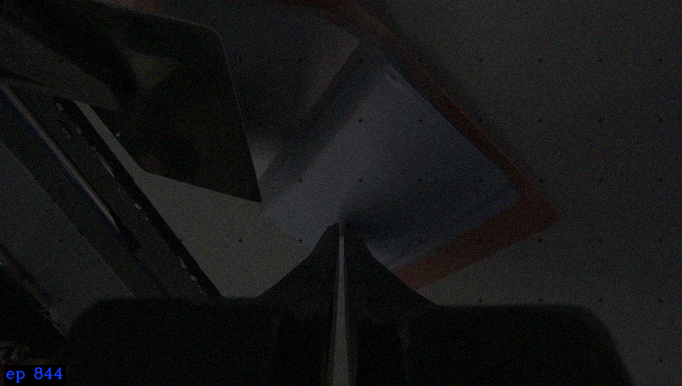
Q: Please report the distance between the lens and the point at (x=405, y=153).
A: Its depth is about 11.8 cm.
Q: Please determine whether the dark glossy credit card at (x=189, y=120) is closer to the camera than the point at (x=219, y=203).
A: yes
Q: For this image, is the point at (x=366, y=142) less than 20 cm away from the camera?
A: yes
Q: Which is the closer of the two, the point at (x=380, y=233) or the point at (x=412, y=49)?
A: I'd say the point at (x=412, y=49).
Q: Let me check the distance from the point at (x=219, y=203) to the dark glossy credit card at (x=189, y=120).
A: About 11.3 cm.
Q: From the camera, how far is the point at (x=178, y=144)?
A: Close to 11.1 cm.
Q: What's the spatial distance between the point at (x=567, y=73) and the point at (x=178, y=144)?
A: Just about 11.8 cm.
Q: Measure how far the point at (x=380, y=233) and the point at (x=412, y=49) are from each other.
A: Estimated: 7.0 cm.
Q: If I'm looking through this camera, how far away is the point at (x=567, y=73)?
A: Around 9.6 cm.
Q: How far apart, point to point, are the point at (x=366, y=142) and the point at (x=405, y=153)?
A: About 1.4 cm, straight-line.
